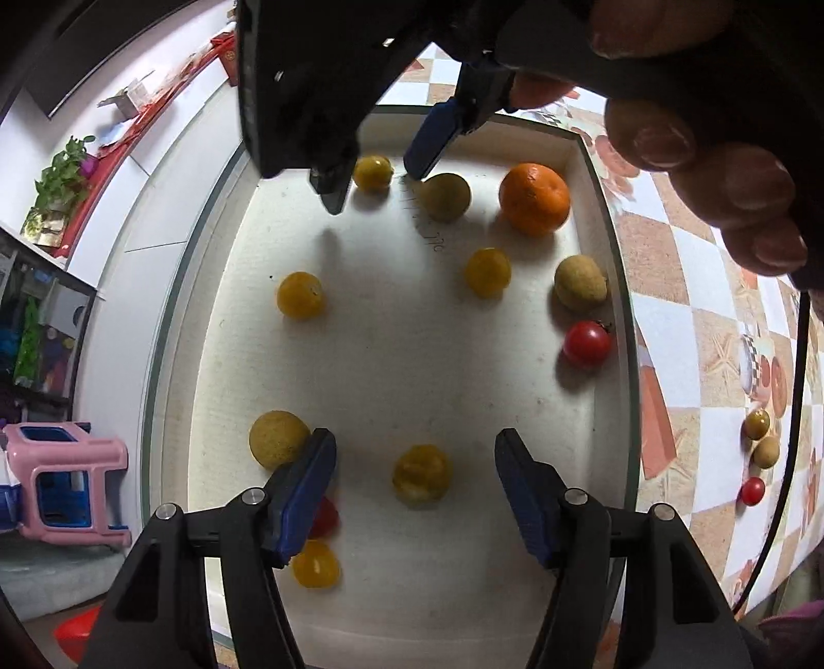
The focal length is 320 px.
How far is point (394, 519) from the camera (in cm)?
12.4
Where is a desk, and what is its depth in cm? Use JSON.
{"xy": [685, 287], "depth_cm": 15.5}
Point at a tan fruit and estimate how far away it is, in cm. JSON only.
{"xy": [278, 438], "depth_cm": 11.0}
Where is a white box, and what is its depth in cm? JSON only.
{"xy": [600, 223], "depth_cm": 13.6}
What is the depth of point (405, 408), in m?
0.14
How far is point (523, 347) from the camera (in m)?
0.14
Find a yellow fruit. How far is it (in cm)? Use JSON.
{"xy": [421, 473], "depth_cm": 11.9}
